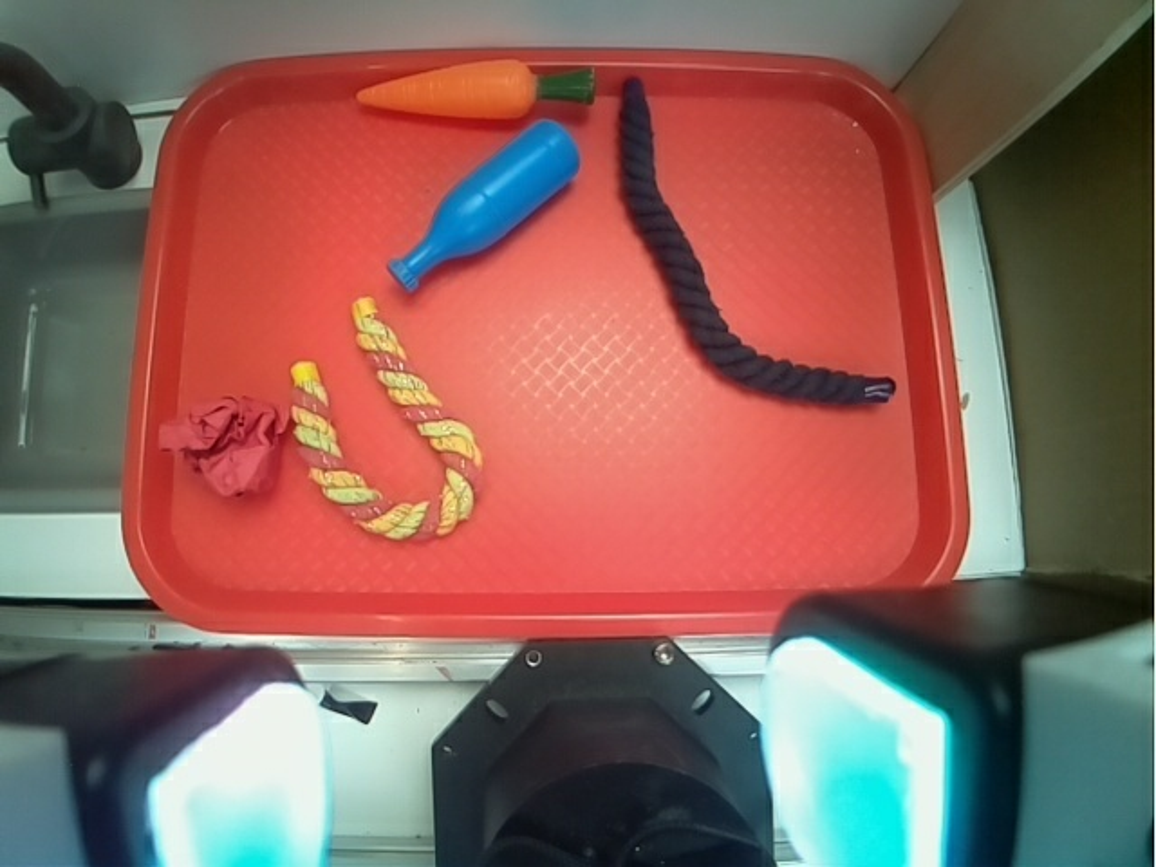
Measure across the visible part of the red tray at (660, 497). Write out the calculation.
Actual size ≈ 42.5 cm
Opposite edges: (137, 348), (948, 339)
Size in the image = √((948 − 137)² + (348 − 339)²) = 811 px
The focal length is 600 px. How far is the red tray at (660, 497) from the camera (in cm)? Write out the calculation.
Depth = focal length × actual size ÷ size in the image = 600 × 42.5 ÷ 811 = 31.4 cm
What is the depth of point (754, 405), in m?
0.308
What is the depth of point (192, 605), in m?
0.283
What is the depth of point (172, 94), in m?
0.343
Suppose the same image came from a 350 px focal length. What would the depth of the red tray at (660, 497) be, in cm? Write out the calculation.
Depth = focal length × actual size ÷ size in the image = 350 × 42.5 ÷ 811 = 18.3 cm
